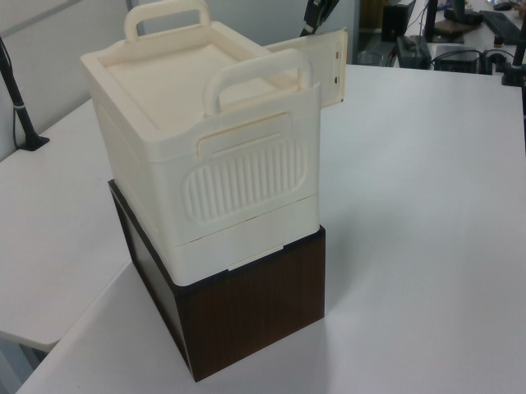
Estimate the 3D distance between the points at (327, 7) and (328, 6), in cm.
0.3
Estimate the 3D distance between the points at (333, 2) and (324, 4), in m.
0.018
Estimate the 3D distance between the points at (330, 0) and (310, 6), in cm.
4.7
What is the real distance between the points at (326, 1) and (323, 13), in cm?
3.2
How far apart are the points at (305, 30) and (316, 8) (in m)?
0.078
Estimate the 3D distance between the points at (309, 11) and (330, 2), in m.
0.045
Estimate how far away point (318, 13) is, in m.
0.894
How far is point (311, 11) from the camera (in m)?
0.899
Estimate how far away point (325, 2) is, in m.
0.900
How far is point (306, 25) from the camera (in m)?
0.956
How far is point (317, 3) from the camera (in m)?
0.886
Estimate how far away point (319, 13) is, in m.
0.897
